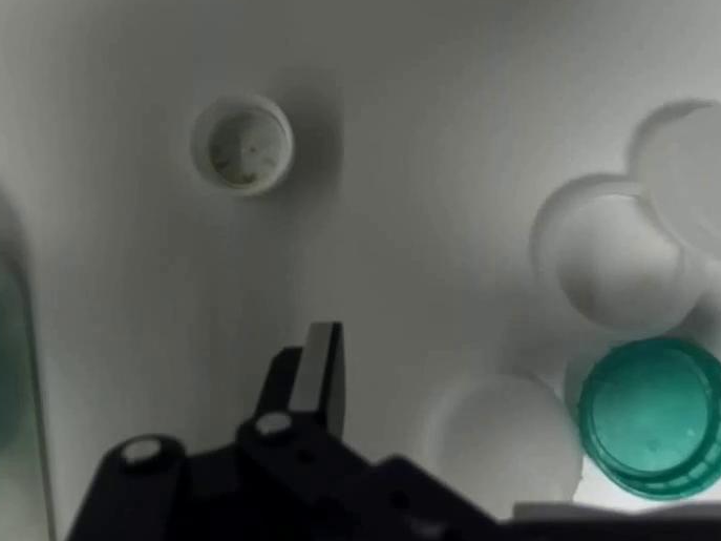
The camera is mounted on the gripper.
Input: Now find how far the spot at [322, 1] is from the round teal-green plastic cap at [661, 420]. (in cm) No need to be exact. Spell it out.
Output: Fourteen centimetres
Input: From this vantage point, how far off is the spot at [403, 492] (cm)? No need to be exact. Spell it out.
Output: Nine centimetres
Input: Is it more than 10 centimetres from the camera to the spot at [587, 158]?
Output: Yep
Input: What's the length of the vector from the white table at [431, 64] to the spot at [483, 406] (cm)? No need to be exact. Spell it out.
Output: Nine centimetres
